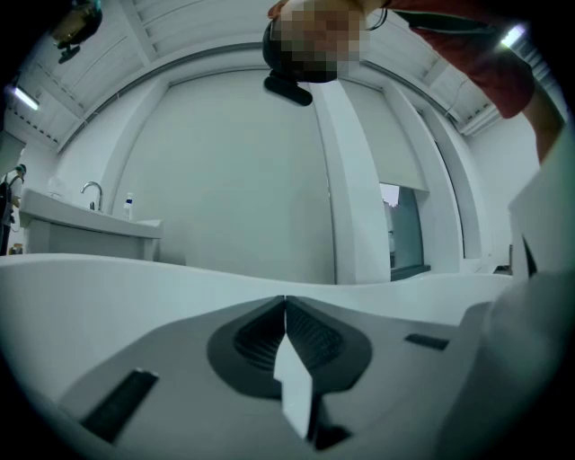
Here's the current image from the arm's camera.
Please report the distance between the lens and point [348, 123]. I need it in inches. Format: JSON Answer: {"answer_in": 25.2}
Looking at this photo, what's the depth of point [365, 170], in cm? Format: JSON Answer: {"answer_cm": 59.6}
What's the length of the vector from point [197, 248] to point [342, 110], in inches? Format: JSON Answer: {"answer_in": 46.3}
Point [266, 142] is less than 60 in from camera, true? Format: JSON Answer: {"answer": true}
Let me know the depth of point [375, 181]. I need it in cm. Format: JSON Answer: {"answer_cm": 59.4}
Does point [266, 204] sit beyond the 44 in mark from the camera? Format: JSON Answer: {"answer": false}
